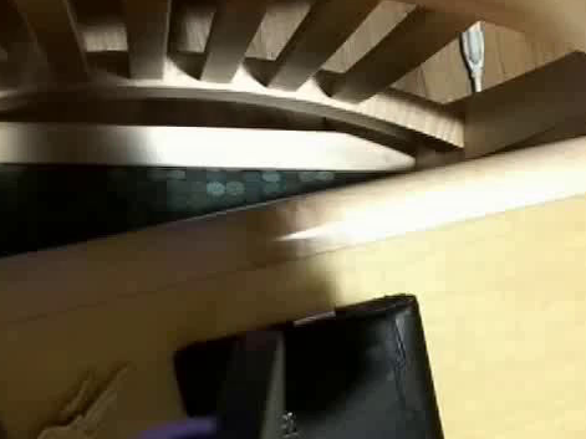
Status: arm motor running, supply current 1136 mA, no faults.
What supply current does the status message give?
1136 mA
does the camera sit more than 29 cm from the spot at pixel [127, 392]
Yes
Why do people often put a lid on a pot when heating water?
The lid keeps heat in, so the water boils sooner.
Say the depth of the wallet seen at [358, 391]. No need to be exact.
42 cm
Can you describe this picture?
A flat black item with a leathery look lies on a pale wooden table, with a slatted wooden chair pushed up beside it.
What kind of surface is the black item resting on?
It is resting on a light-coloured wooden tabletop.
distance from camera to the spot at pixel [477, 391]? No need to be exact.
45 cm
